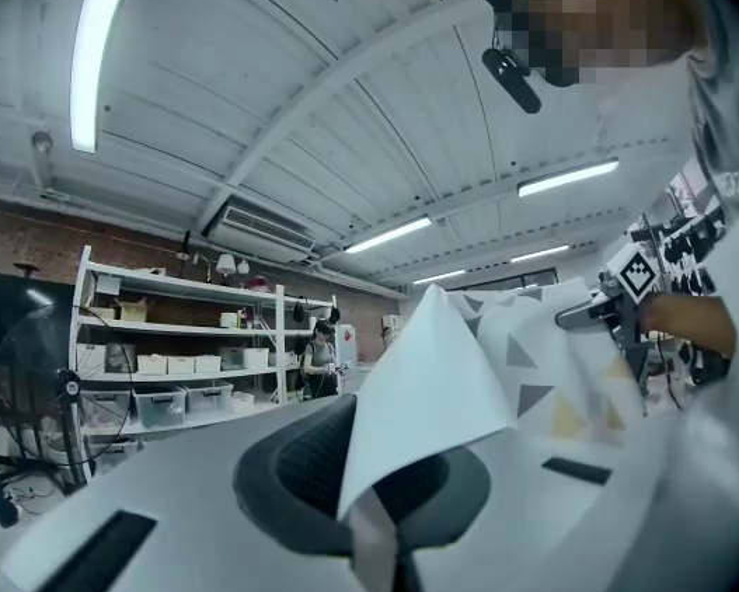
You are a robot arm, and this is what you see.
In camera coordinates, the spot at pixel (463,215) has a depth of 3.02 m.
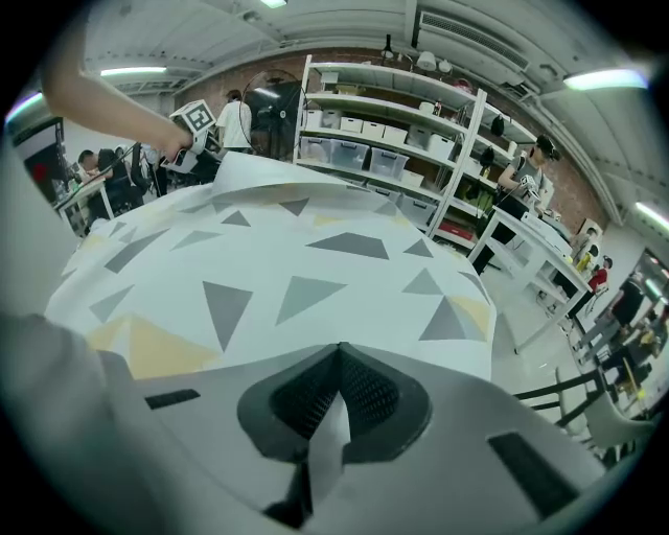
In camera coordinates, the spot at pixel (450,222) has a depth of 2.03 m.
